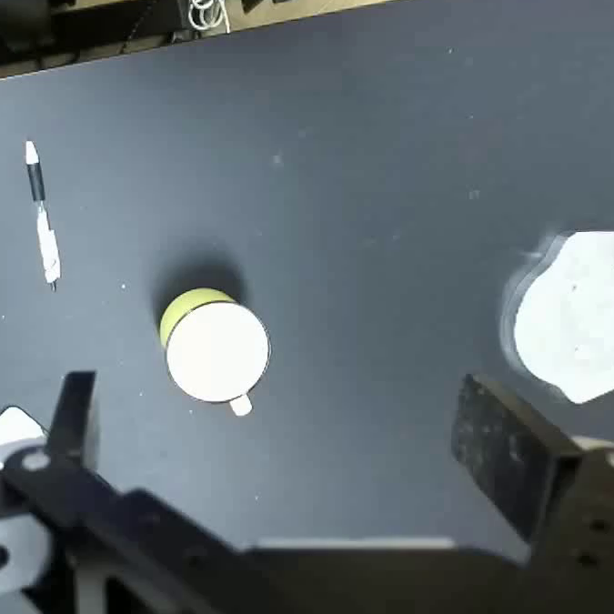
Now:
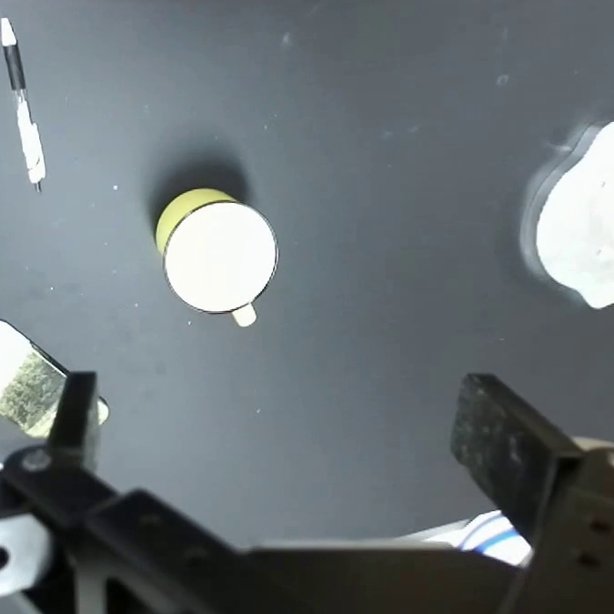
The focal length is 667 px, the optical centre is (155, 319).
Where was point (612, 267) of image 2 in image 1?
[589, 364]
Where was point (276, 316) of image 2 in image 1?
[269, 408]
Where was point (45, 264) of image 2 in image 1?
[57, 355]
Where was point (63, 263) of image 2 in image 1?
[73, 354]
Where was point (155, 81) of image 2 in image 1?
[160, 194]
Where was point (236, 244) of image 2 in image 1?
[233, 339]
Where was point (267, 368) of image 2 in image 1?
[265, 457]
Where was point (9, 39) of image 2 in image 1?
[33, 158]
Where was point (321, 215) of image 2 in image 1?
[312, 313]
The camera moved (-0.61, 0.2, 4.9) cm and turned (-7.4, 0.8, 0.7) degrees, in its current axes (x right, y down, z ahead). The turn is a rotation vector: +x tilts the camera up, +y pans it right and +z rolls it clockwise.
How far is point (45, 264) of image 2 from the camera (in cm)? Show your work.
In image 1: (57, 355)
Lens distortion: small
Corrected for the turn = (57, 355) rotated by (7.4, -0.8, -0.7) degrees = (47, 270)
Parallax in y = 270 - 264 = 6 px, too small to triangulate
Depth: about 61.8 cm
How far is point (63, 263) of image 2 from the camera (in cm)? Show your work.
In image 1: (73, 354)
Lens distortion: small
Corrected for the turn = (73, 354) rotated by (7.4, -0.8, -0.7) degrees = (63, 269)
Parallax in y = 269 - 263 = 6 px, too small to triangulate
Depth: about 62.0 cm
